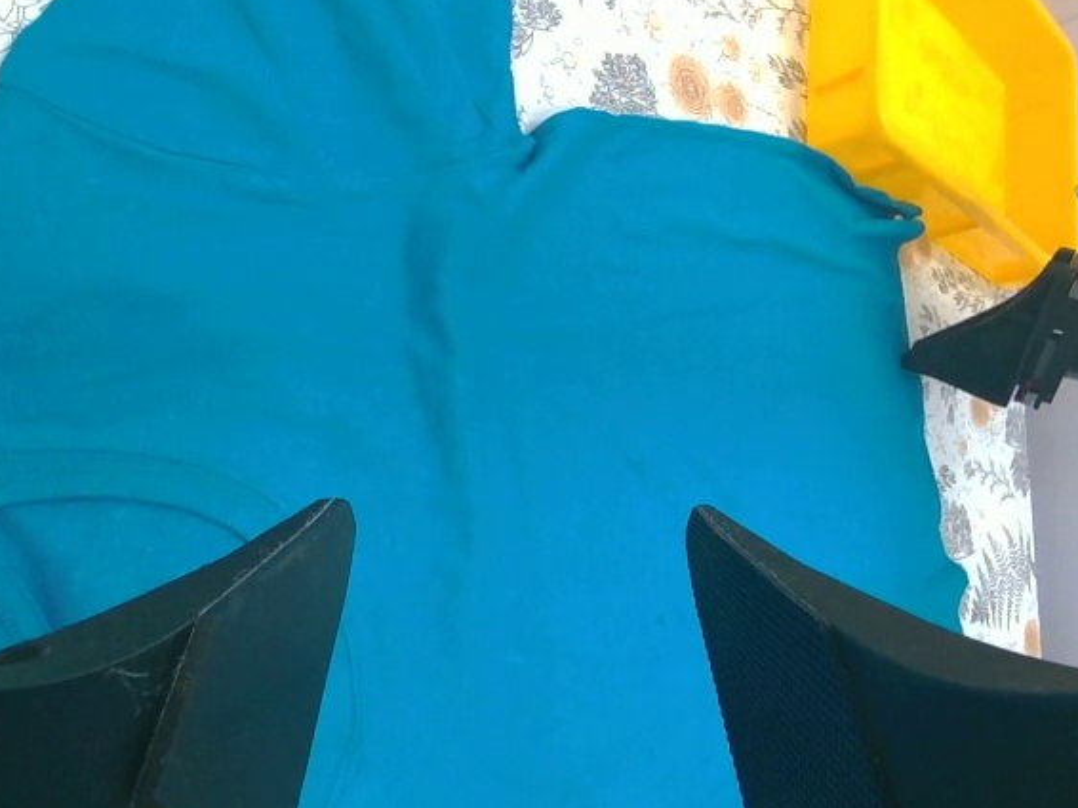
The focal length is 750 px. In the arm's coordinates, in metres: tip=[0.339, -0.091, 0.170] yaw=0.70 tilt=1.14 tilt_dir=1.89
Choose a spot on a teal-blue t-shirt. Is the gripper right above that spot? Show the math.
Teal-blue t-shirt: pixel (271, 265)
Going straight down, the gripper lands at: (250, 517)
Gap right in the image ≈ 0.002 m
Gap up in the image ≈ 0.094 m
Image right, in the arm's axes = (cos(yaw), sin(yaw)) = (cos(0.70), sin(0.70)) = (0.765, 0.644)
Image up, in the arm's axes = (-sin(yaw), cos(yaw)) = (-0.644, 0.765)
Move = gap right * image right + gap up * image up = 0.002 * (0.765, 0.644) + 0.094 * (-0.644, 0.765) = (-0.059, 0.073) m
Goal = tip + move = (0.339, -0.091) + (-0.059, 0.073) = (0.280, -0.018) m
Distance to move = sqrt((-0.059)^2 + 0.073^2) = 0.094 m
Lined up (within 0.02 m)? 0.094 >= 0.02, so no
